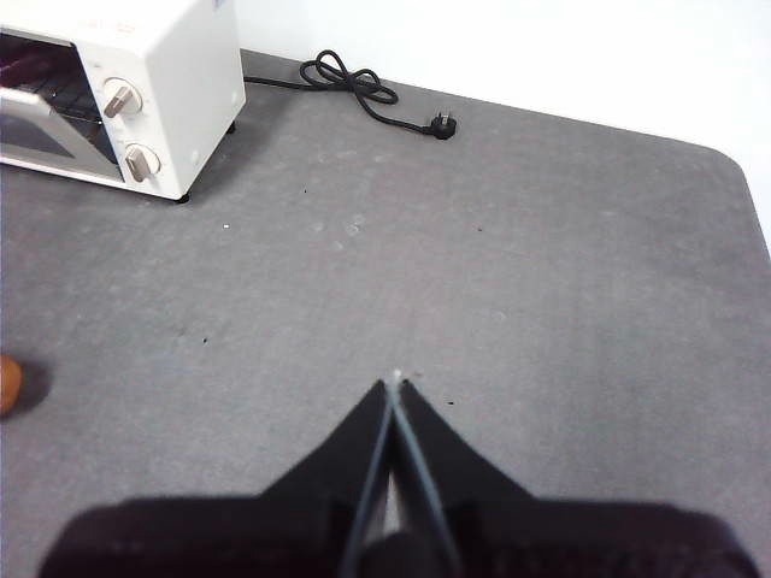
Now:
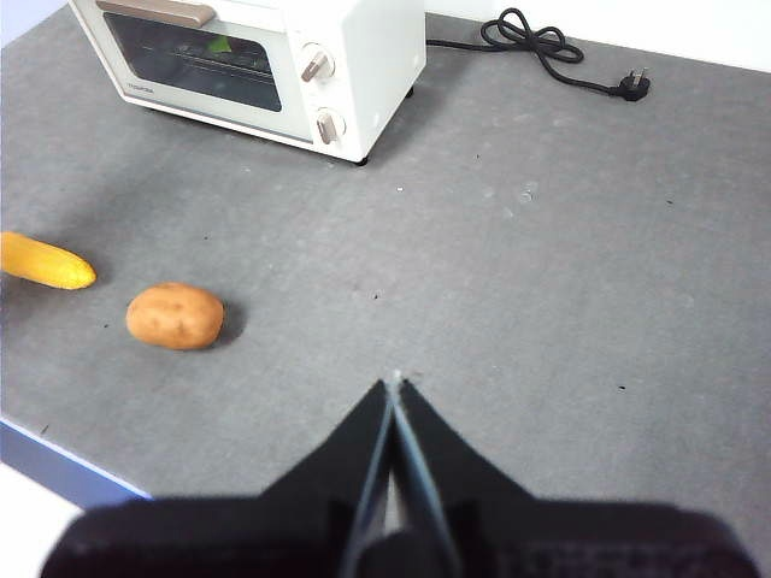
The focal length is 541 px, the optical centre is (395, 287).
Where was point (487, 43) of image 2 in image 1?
[306, 83]
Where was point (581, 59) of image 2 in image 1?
[395, 100]
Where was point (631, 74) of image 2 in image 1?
[440, 114]
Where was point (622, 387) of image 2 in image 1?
[450, 402]
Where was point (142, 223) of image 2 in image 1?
out of view
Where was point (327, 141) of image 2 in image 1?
[139, 179]
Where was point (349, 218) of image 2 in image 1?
[172, 259]
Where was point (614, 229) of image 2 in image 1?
[435, 256]
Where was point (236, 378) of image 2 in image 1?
[41, 449]
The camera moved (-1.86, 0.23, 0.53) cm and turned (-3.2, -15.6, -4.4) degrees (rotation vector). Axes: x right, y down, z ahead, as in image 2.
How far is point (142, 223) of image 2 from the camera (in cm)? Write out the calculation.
In image 1: out of view, so can't triangulate
Estimated depth ~ 64.4 cm
